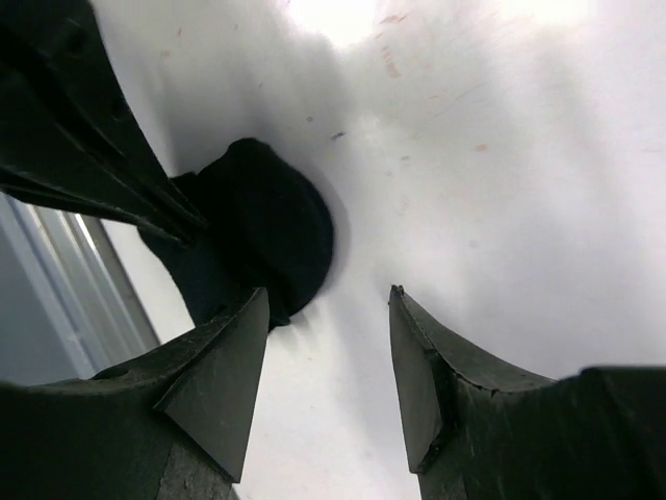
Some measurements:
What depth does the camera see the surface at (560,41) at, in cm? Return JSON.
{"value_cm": 14.3}
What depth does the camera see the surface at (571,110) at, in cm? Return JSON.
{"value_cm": 14.7}
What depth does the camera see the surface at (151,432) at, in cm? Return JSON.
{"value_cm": 6.1}
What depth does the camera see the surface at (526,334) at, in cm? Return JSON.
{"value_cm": 17.4}
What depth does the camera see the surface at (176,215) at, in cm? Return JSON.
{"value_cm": 19.0}
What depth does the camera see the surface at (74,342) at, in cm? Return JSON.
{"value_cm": 31.5}
